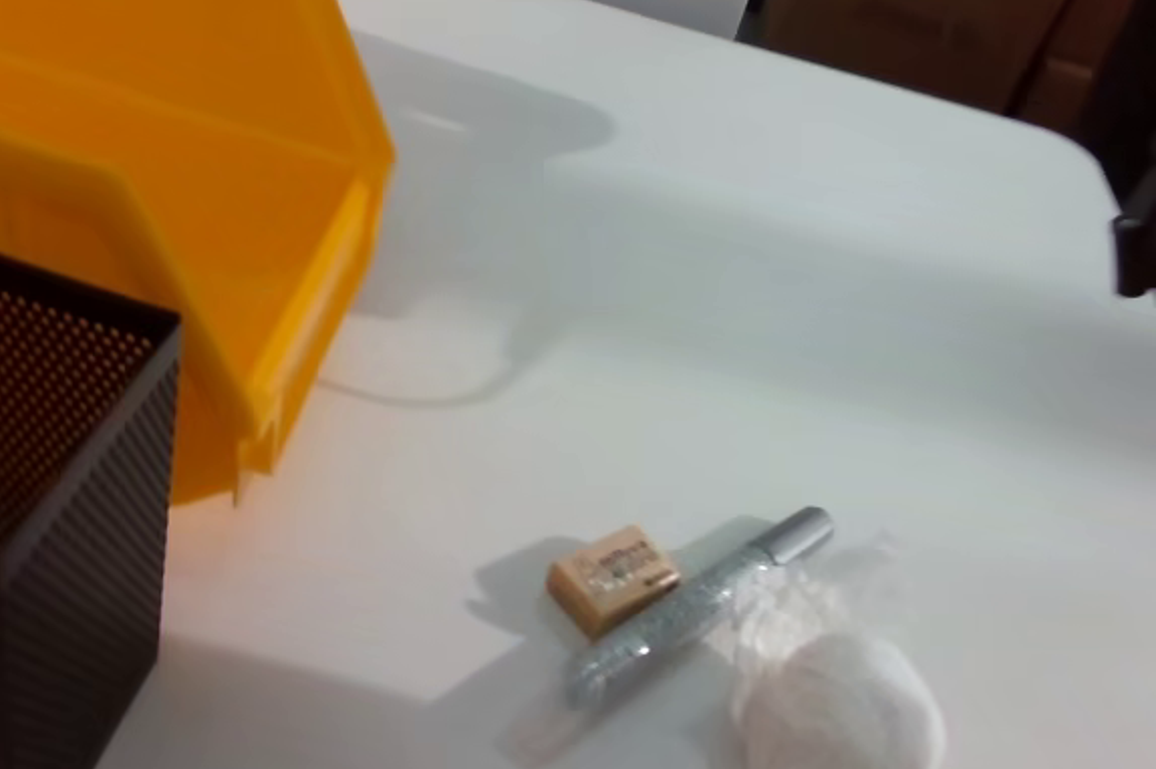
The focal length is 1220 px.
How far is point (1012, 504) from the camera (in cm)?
42.7
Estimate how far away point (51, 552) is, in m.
0.205
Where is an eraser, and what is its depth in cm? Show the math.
Location: (613, 578)
Endpoints: (590, 547), (634, 612)
Size in the image = √((634 − 590)² + (612 − 547)²) = 78 px
Real size ≈ 2.2 cm
Distance = focal length × real size / size in the image = 1220 × 2.2 / 78 = 34.4 cm
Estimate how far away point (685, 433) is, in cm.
41.7
